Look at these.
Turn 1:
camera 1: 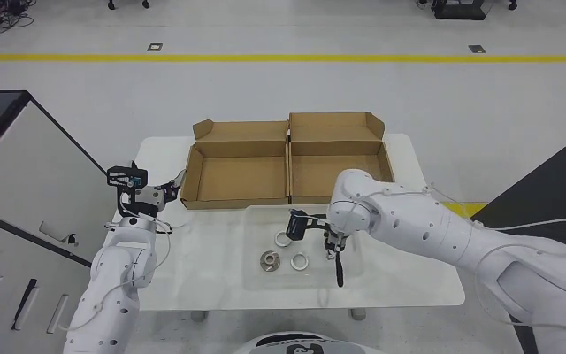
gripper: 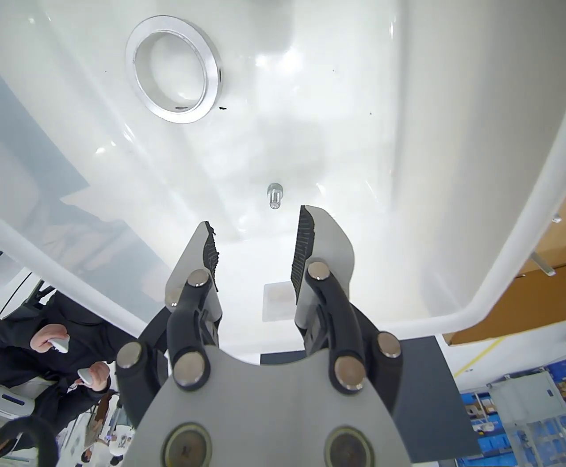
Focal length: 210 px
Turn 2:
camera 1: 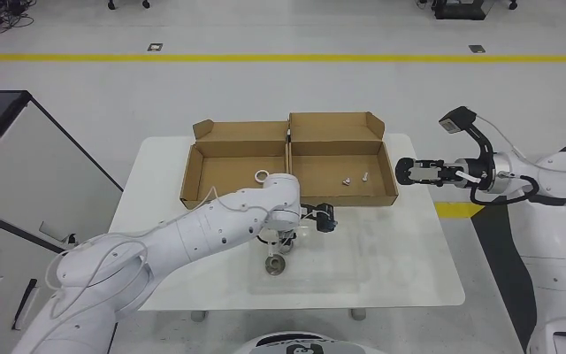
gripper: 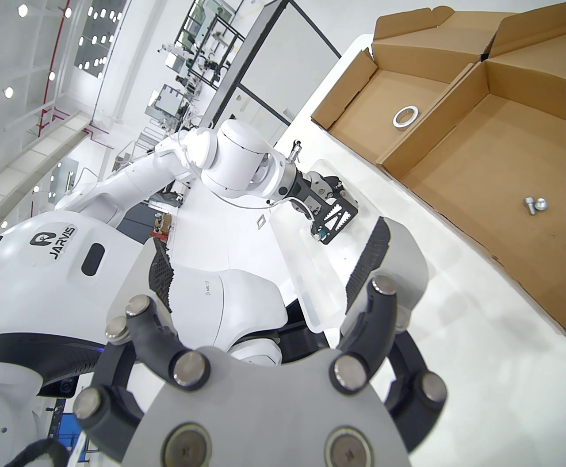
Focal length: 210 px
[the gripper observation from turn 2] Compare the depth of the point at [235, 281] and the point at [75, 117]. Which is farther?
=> the point at [75, 117]
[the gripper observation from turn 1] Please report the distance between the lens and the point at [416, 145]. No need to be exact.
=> 6 inches
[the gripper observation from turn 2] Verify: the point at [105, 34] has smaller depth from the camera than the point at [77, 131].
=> yes
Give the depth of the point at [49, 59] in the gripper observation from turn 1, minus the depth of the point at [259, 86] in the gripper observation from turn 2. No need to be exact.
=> -32 inches
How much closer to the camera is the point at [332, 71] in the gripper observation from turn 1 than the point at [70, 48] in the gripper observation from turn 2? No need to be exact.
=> 169 inches
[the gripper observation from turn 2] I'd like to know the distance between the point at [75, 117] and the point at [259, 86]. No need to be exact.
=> 276 inches
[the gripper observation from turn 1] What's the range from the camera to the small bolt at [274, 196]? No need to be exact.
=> 6 inches
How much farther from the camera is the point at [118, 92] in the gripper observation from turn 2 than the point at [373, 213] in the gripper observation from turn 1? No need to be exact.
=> 198 inches
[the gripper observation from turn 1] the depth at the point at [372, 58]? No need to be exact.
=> 4 inches
